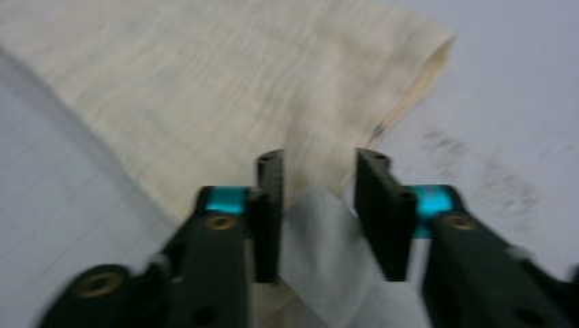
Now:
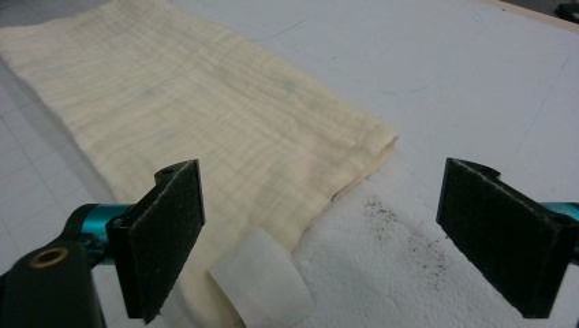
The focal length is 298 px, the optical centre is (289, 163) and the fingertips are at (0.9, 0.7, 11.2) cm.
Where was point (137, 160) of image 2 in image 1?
[135, 112]
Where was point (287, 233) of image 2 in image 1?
[328, 184]
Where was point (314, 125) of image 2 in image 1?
[338, 27]
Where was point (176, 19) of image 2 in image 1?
out of view
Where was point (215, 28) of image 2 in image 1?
out of view
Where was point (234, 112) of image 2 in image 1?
[237, 33]
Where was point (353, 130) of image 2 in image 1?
[391, 30]
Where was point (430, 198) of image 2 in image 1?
[504, 120]
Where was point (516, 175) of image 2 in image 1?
out of view
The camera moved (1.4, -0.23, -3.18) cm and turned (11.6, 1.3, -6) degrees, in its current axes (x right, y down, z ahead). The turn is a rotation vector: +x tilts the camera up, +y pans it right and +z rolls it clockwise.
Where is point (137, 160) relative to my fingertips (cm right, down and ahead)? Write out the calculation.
Same point in image 1: (135, 112)
Lens distortion: small
Without the rotation = (135, 112) rotated by (-11.6, -1.3, 6) degrees = (132, 156)
Disparity in x = 132 - 137 = -5 px, too small to triangulate
Depth by eye ≈ 17.9 cm
Right of the camera = (x - centre x) · depth / focal length = (137 - 289) · 17.9 / 298 = -9.1 cm
Down from the camera = (y - centre y) · depth / focal length = (160 - 163) · 17.9 / 298 = -0.2 cm
Offset = (right, down, depth) - fingertips = (-9.1, -0.2, 17.9) - (0.9, 0.7, 11.2) = (-10.0, -0.9, 6.7) cm
Would closing now pinch that exact spot? no
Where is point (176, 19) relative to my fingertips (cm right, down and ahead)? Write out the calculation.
Same point in image 1: out of view, so can't triangulate
Depth by eye ≈ 25.8 cm
Right of the camera = (x - centre x) · depth / focal length = (176 - 289) · 25.8 / 298 = -9.8 cm
Down from the camera = (y - centre y) · depth / focal length = (19 - 163) · 25.8 / 298 = -12.5 cm
Offset = (right, down, depth) - fingertips = (-9.8, -12.5, 25.8) - (0.9, 0.7, 11.2) = (-10.7, -13.2, 14.6) cm
Would closing now pinch that exact spot? no
